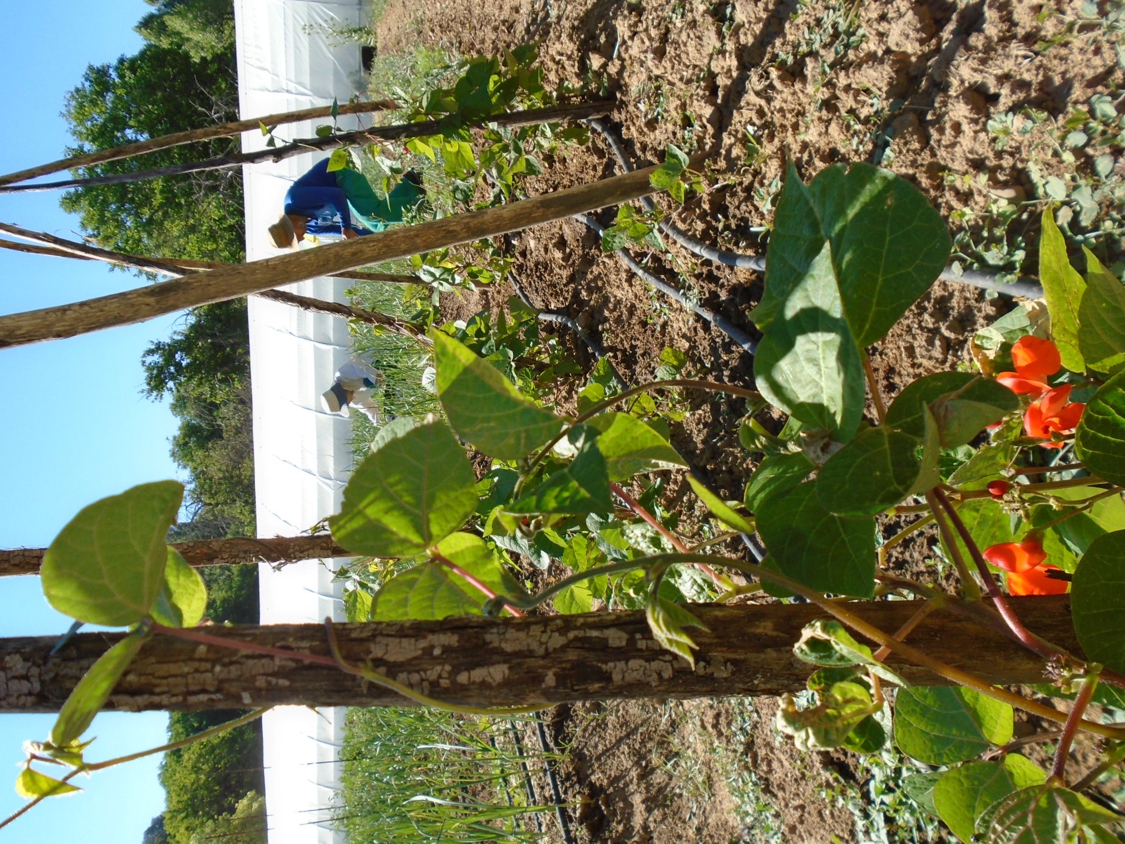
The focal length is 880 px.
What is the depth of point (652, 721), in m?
2.41
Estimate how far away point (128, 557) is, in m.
0.80
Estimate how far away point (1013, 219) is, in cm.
133.1
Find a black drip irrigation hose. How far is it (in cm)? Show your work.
Position in the image: (758, 260)
Edge pixels: (586, 122), (1039, 297)
Span in pixels = √((1039 - 586)² + (297 - 122)²) = 486 px
Real span ≈ 95.0 cm
Distance = focal length × real span / span in pixels = 880 × 95.0 / 486 = 172.0 cm
